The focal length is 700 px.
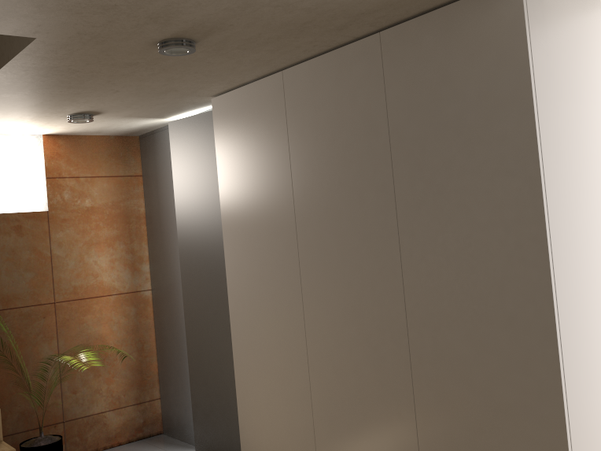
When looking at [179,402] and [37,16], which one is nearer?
[37,16]

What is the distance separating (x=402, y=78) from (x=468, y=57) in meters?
0.39

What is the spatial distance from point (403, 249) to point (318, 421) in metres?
1.21

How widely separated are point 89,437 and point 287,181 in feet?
9.72

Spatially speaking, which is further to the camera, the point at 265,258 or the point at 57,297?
the point at 57,297

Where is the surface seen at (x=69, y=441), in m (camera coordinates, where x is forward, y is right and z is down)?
(5.50, -1.78, 1.66)

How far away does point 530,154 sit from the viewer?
270cm

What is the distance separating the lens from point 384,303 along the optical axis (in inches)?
134

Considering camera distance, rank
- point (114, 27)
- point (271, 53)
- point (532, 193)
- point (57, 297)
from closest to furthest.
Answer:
point (532, 193) → point (114, 27) → point (271, 53) → point (57, 297)

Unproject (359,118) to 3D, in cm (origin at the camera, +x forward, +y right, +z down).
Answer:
(347, 29, -54)

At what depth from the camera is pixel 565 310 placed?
2.71 meters

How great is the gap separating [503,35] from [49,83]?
2.47 m

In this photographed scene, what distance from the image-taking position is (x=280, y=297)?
4.11m

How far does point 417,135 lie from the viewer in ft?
10.4

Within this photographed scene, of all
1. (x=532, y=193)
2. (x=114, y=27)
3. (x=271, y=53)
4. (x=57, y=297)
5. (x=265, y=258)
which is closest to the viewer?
(x=532, y=193)

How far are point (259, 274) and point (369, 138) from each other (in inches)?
49.6

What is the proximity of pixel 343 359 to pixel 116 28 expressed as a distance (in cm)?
198

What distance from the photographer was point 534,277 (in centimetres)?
273

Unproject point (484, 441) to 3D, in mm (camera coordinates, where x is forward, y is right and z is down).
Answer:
(2985, 786, 921)

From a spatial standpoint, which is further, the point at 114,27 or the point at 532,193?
the point at 114,27

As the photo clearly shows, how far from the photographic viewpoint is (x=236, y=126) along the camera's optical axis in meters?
4.36

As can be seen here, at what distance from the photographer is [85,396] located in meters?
5.59

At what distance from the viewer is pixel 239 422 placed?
4.56 m
